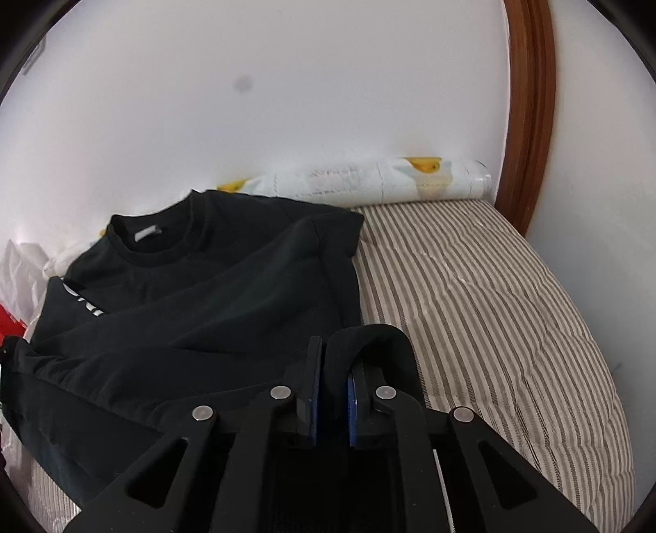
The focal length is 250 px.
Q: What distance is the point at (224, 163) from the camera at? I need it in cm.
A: 28.5 cm
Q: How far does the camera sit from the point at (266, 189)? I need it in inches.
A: 11.1 in
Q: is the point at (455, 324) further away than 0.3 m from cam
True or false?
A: false
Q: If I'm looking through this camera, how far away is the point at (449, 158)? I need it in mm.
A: 295 mm
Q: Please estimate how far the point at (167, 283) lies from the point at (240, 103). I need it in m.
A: 0.227 m
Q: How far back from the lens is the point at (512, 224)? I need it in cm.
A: 35.7 cm
